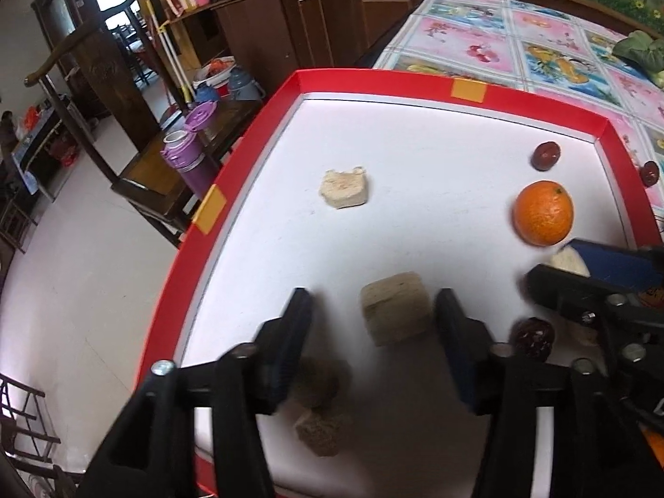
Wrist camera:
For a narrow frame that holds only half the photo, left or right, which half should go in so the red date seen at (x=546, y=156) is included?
right
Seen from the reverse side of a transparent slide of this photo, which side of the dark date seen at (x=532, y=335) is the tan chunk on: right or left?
right
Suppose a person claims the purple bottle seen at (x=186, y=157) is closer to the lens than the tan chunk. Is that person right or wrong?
wrong
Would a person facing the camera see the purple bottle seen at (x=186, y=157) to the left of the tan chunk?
no
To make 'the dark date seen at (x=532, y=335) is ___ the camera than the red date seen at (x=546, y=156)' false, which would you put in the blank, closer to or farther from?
farther from
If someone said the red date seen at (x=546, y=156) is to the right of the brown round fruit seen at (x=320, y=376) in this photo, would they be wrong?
no
